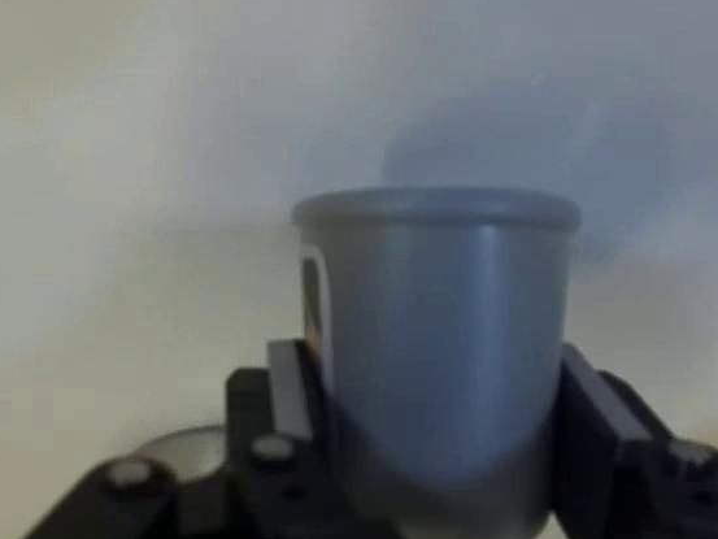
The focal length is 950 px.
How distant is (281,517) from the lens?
0.359 ft

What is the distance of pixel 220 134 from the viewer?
0.179 metres

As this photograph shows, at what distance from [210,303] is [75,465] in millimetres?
84

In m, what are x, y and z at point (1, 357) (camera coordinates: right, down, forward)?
(-0.089, 0.022, 0.229)

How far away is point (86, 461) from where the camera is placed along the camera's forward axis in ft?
0.858

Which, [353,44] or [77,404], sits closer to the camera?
[353,44]

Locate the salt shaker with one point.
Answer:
[448,320]

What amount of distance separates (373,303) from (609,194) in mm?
66

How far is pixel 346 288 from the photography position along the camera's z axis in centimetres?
14.6

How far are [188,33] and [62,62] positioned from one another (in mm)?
25

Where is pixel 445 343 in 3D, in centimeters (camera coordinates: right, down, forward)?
(1.2, 1.1, 14.1)

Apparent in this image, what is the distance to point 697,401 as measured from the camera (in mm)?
231

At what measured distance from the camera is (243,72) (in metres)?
0.169

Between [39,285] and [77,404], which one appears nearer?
[39,285]

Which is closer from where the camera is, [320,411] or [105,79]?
[320,411]

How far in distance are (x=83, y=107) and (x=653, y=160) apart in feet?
0.345

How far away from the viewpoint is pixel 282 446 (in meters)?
0.126

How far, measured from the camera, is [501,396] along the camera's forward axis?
146 millimetres
